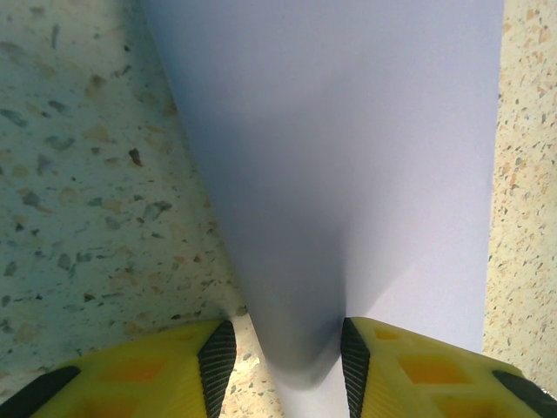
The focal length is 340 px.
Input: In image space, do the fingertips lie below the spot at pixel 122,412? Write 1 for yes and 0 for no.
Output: 0
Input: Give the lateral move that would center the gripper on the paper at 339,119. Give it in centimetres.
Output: right by 1.3 cm
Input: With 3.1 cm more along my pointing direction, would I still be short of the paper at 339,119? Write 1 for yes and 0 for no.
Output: 0
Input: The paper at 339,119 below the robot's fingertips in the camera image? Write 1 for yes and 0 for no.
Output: 0
